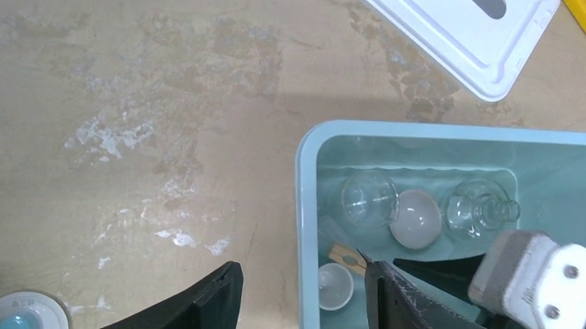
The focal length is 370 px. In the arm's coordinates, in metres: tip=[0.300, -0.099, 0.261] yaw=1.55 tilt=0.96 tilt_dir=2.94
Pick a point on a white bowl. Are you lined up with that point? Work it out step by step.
White bowl: pixel (417, 225)
Where the gripper would land, going straight down: (259, 254)
Gap right in the image ≈ 0.168 m
Gap up in the image ≈ 0.032 m
Image right, in the arm's axes = (cos(yaw), sin(yaw)) = (cos(1.55), sin(1.55)) = (0.021, 1.000)
Image up, in the arm's axes = (-sin(yaw), cos(yaw)) = (-1.000, 0.021)
Move = gap right · image right + gap up · image up = 0.168 · (0.021, 1.000) + 0.032 · (-1.000, 0.021) = (-0.028, 0.169) m
Target = tip + move = (0.300, -0.099) + (-0.028, 0.169) = (0.272, 0.070) m
Length of the move = √((-0.028)² + 0.169²) = 0.171 m
Lined up (within 0.02 m)? 0.171 ≥ 0.02, so no
